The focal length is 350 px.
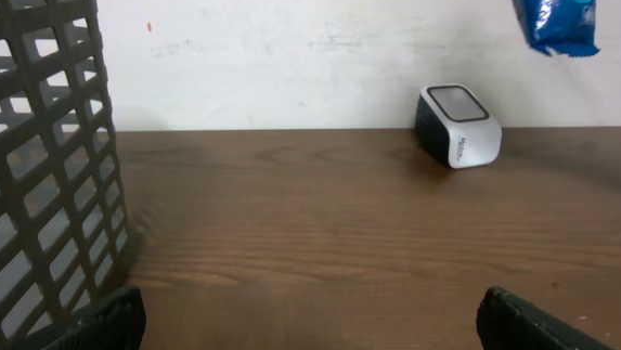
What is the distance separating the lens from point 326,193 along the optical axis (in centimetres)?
45.2

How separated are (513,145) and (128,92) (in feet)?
2.101

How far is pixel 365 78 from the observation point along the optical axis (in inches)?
23.46

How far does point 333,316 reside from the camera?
292 mm

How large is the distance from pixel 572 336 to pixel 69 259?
0.282 metres

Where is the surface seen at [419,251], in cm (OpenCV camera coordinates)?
(11.2, 7.9, 36.0)

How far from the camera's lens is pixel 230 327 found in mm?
282

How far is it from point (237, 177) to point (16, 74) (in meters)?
0.322

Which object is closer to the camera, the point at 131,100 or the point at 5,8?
the point at 5,8

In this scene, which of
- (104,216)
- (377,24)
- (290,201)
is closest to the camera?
(104,216)

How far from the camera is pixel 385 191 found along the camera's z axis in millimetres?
458

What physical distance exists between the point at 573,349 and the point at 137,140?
62.4 cm

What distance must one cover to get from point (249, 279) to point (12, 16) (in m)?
0.251

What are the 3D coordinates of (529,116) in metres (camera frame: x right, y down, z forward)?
(0.408, -0.109, 0.655)

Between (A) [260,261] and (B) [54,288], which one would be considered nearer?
(B) [54,288]

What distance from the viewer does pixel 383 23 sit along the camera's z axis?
55.1cm

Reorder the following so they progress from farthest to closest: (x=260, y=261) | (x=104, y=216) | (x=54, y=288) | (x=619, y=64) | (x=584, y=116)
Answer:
1. (x=584, y=116)
2. (x=619, y=64)
3. (x=260, y=261)
4. (x=104, y=216)
5. (x=54, y=288)

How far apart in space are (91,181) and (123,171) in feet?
0.798

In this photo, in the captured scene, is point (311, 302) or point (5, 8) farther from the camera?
point (311, 302)

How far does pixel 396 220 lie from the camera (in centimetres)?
40.4

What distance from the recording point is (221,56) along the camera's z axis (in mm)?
562

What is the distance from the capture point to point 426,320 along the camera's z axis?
29.1 cm

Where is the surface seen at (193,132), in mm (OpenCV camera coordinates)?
(-203, -73, 610)
